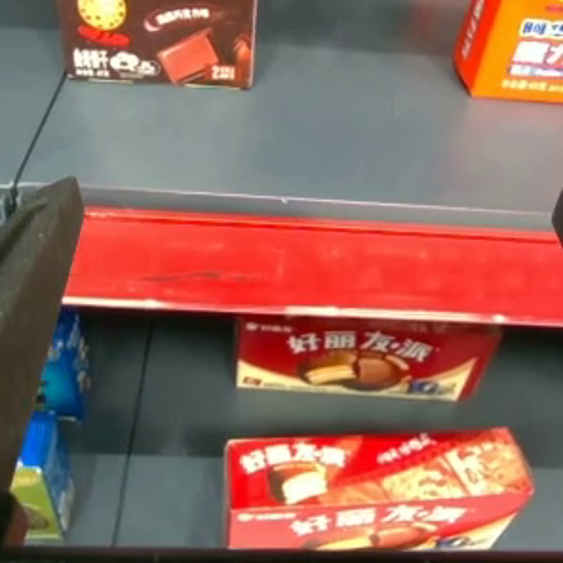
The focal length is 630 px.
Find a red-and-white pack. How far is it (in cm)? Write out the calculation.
Location: (427, 489)
Opposite edges: (229, 496), (533, 487)
Size in pixels = √((533 − 229)² + (496 − 487)²) = 304 px
Physical size ≈ 23.5 cm
Depth = focal length × physical size ÷ size in pixels = 630 × 23.5 ÷ 304 = 48.7 cm
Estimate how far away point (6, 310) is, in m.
0.087
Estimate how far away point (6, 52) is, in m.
0.320
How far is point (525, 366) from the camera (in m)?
0.699
